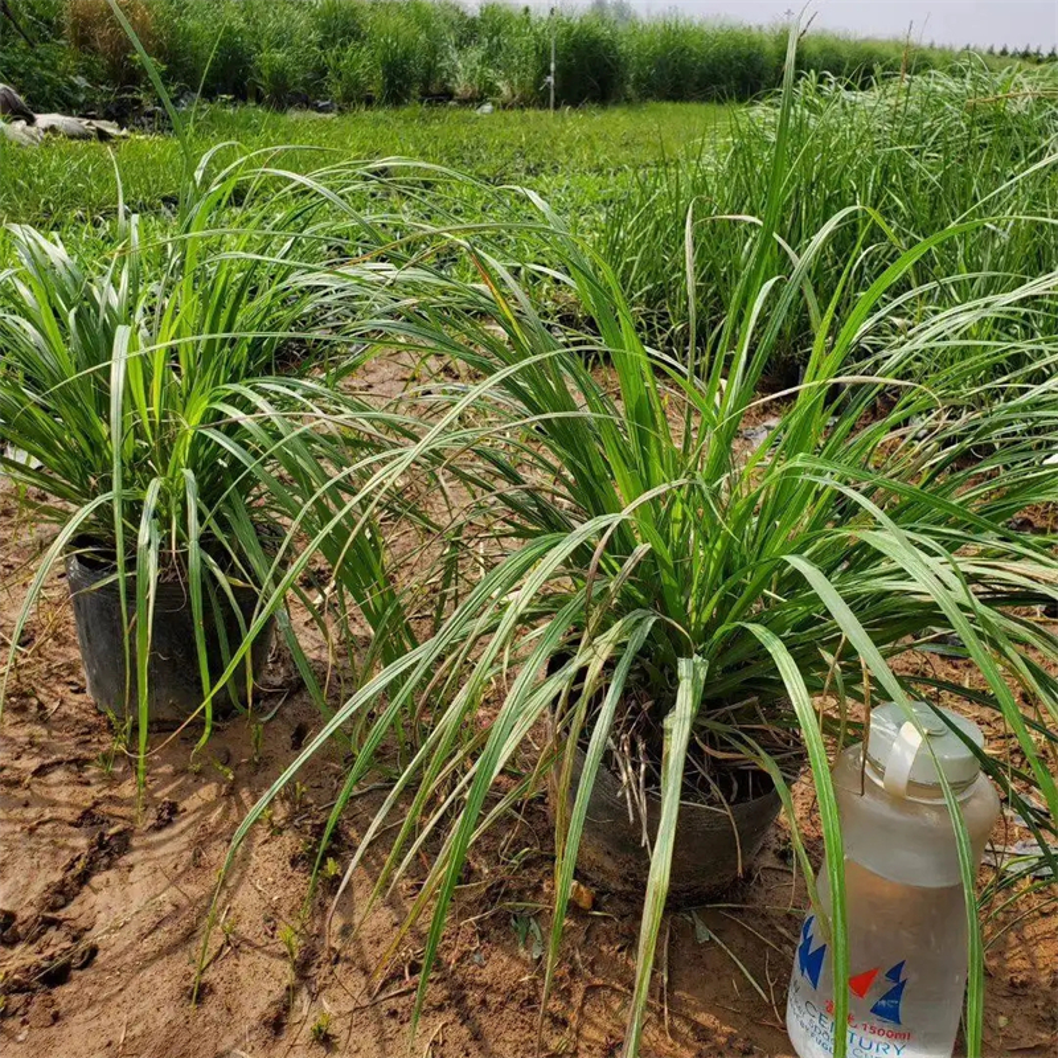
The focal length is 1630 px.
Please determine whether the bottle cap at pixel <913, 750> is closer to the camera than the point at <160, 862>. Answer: yes
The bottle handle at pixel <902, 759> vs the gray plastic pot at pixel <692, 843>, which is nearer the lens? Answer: the bottle handle
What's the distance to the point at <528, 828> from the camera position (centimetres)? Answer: 127.8 cm
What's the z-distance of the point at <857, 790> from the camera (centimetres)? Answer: 102.5 cm
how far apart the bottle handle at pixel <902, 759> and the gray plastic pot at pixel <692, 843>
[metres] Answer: 0.218 m
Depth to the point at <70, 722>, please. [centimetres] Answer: 141.6 cm
